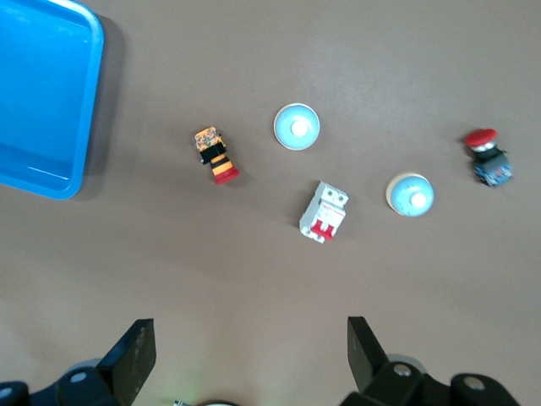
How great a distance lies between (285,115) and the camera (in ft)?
1.43

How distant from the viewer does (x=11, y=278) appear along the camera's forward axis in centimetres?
54.9

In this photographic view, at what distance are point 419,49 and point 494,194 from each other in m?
0.25

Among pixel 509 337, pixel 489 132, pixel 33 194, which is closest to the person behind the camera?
pixel 489 132

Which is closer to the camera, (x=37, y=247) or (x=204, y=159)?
(x=204, y=159)

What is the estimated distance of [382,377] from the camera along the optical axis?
0.331 ft

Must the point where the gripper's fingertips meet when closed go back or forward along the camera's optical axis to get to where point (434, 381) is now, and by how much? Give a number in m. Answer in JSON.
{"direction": "back", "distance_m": 0.060}

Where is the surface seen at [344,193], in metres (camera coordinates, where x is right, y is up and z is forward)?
(0.109, 0.017, 0.495)

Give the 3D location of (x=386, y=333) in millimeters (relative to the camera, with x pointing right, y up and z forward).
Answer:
(201, -228, 572)

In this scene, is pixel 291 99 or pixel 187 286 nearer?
pixel 291 99

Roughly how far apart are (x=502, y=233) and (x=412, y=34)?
335mm

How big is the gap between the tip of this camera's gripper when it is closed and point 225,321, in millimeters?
436

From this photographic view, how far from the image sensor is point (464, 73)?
443 mm

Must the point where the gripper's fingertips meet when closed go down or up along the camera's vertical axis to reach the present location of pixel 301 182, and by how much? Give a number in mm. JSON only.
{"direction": "up", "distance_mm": 93}

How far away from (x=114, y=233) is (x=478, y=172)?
0.56 meters

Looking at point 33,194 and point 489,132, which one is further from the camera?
point 33,194

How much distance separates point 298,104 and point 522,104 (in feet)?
1.03

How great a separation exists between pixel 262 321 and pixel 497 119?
1.575ft

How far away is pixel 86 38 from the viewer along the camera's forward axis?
16.96 inches

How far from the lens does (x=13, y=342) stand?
590 mm

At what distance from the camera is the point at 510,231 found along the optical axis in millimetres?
510

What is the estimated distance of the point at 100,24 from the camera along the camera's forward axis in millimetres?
401

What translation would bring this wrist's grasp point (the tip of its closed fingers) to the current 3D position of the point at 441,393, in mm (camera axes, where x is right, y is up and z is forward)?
(63, 2, -65)

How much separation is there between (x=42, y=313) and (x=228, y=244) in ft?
1.18

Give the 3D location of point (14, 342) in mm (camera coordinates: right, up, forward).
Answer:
(-468, -250, 589)

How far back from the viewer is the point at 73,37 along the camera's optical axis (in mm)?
431

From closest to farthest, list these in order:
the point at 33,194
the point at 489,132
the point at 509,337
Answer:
the point at 489,132 → the point at 33,194 → the point at 509,337
